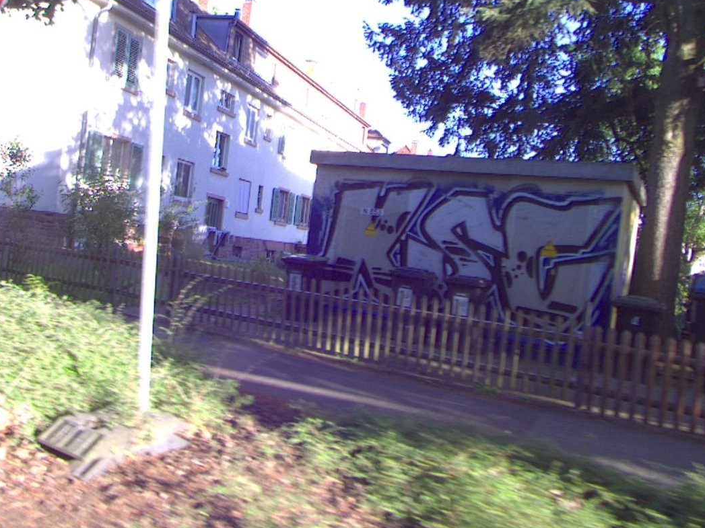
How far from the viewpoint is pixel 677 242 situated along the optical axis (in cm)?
1247

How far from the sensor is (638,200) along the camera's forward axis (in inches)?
448

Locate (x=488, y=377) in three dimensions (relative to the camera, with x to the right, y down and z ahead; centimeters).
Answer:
(139, 114, 716)

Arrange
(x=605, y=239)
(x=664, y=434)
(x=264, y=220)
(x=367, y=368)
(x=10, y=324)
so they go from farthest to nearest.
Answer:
(x=264, y=220) > (x=605, y=239) > (x=367, y=368) > (x=664, y=434) > (x=10, y=324)

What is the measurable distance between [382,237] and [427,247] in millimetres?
762

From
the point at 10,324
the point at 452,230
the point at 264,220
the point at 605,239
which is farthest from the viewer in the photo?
the point at 264,220

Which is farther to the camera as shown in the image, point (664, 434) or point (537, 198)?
point (537, 198)

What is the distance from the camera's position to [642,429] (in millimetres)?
6463

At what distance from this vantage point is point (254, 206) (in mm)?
26480

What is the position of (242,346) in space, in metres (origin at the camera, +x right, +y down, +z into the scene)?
(-1.35, 0.96, 7.97)

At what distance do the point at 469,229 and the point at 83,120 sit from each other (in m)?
10.9

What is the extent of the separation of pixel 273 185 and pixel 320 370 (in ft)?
70.5

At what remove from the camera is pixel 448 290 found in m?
10.3

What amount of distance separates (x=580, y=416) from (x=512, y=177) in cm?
420

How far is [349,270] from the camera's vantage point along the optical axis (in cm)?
1107

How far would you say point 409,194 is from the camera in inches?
420

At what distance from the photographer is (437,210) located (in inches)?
409

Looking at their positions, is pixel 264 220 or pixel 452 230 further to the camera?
pixel 264 220

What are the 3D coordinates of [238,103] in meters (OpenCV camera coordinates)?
(-4.25, -5.73, 24.12)

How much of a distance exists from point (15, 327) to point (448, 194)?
6.99 meters

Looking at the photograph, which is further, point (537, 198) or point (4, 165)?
point (4, 165)

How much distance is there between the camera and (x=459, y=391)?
23.2 ft

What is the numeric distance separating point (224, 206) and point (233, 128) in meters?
2.79
